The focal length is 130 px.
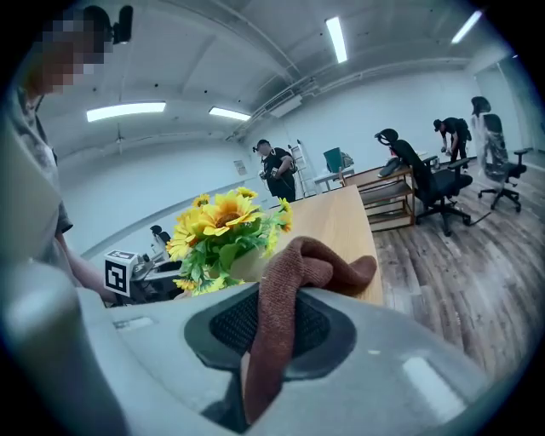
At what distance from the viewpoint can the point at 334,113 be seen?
2.80 metres

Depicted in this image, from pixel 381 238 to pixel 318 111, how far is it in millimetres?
3741

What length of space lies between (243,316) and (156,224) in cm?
327.0

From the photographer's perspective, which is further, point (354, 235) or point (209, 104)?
point (209, 104)

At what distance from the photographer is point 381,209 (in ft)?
4.34

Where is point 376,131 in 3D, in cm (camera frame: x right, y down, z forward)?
(267.5, -223.4, 243.5)

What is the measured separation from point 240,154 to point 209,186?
1.91 metres

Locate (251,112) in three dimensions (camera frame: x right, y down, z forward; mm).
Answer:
(-676, -3176, 3245)

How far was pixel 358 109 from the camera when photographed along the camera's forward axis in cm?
243.1

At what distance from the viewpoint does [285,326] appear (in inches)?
3.17

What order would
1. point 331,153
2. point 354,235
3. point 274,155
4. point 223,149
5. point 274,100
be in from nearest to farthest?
point 354,235
point 331,153
point 274,155
point 274,100
point 223,149

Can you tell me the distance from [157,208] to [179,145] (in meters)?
1.76

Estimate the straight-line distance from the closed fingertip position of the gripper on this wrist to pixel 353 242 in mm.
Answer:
203

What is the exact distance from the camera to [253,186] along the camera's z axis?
185.47 inches

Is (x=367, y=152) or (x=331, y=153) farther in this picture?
(x=367, y=152)

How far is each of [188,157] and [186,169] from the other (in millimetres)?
395

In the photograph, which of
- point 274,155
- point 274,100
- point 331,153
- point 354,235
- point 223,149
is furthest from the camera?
point 223,149

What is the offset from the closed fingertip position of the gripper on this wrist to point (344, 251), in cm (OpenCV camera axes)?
(13.7, 1.1, 11.0)

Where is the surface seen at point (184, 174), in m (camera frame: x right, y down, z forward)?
(-2.258, -1.091, 2.773)

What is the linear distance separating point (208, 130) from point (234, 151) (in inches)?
50.56

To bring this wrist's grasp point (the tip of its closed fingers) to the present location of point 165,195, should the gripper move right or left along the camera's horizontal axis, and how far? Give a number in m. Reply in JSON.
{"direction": "left", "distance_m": 2.439}

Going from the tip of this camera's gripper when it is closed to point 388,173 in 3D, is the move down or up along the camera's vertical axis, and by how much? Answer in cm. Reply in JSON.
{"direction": "up", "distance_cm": 43.7}

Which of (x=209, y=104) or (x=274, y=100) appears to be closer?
(x=209, y=104)

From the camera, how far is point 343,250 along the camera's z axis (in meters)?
0.22

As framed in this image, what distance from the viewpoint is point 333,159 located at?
1403 mm

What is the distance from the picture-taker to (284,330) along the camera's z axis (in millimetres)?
80

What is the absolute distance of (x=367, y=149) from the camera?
277.2 centimetres
